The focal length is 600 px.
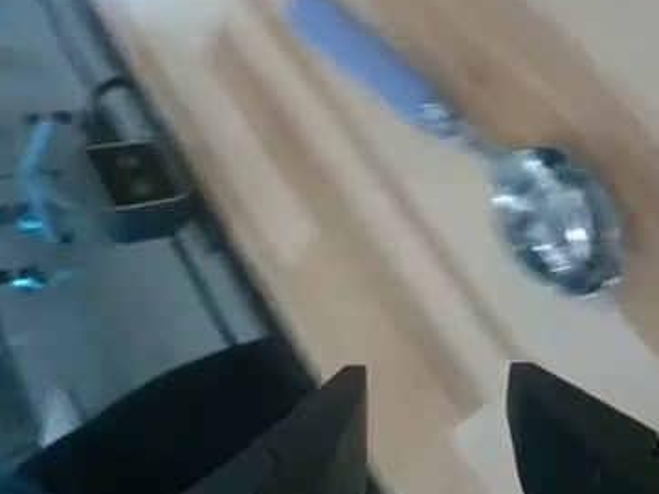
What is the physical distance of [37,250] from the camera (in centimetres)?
307.0

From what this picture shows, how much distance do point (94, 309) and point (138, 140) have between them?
2560mm

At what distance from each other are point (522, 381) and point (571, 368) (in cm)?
9.1

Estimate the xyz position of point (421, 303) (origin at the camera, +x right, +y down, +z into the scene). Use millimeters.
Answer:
(34, 21, 218)

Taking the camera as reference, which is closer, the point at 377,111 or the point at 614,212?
the point at 614,212

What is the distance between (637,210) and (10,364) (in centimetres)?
324.8

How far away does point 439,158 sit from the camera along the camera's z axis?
201 mm

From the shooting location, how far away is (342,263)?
0.25 m

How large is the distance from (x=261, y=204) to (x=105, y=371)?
8.898 ft

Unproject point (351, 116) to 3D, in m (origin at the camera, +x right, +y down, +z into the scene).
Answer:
(0.009, -0.049, 0.230)

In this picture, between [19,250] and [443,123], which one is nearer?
[443,123]

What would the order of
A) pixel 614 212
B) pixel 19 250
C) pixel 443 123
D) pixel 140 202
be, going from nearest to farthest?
pixel 614 212, pixel 443 123, pixel 140 202, pixel 19 250

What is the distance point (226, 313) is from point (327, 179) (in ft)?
0.39

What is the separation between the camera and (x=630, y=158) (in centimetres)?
15.1

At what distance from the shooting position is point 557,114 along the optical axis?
0.542ft

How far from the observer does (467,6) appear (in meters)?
0.18

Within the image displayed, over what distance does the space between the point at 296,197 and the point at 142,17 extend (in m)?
0.16

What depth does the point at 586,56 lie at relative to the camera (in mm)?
156

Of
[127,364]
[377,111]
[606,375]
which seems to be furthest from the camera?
[127,364]

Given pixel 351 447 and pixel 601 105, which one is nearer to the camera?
pixel 351 447

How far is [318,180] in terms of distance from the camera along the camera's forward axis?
0.25 metres

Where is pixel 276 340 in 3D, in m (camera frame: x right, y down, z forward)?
(-0.026, 0.047, 0.298)

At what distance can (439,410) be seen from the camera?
22.0cm
